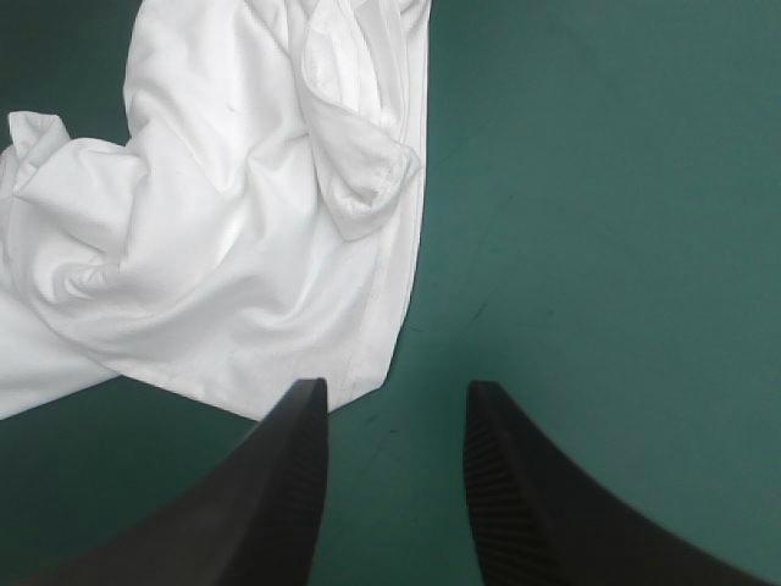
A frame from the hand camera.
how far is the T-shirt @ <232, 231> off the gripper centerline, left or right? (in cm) About 9.2 cm left, I think.
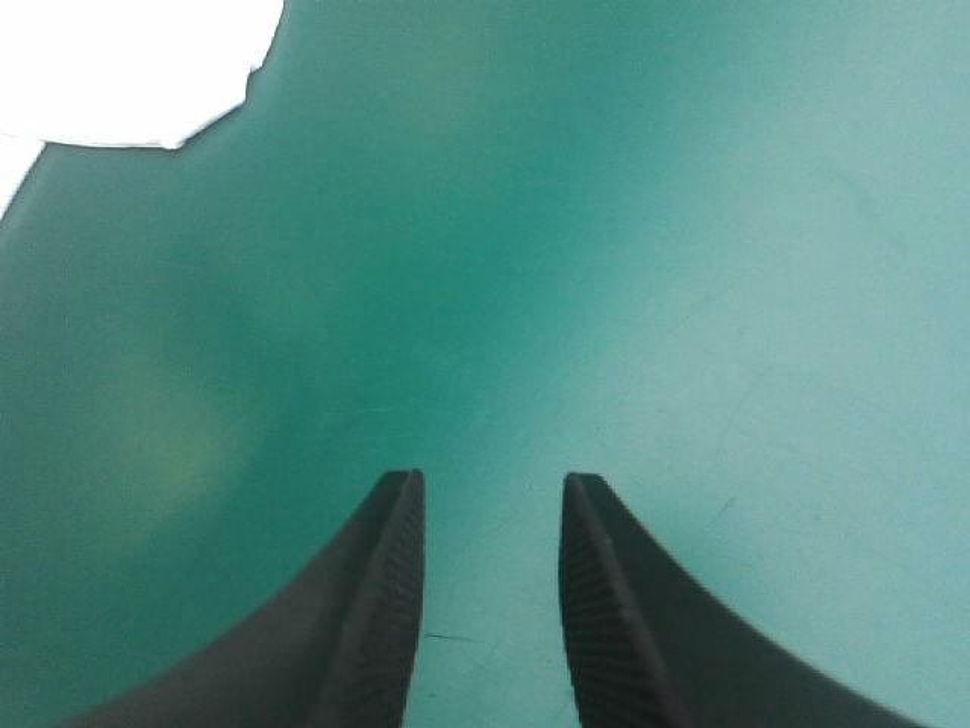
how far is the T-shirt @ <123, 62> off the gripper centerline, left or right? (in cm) About 22.1 cm left, I think.
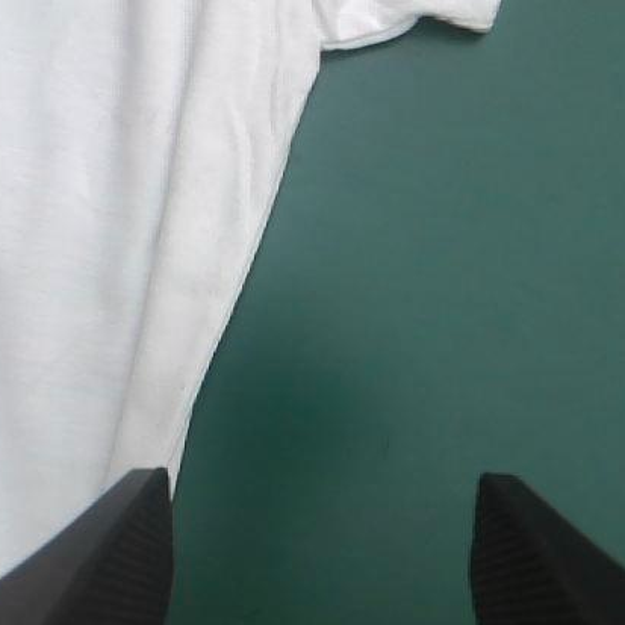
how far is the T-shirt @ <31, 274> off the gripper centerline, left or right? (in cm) About 9.6 cm left, I think.
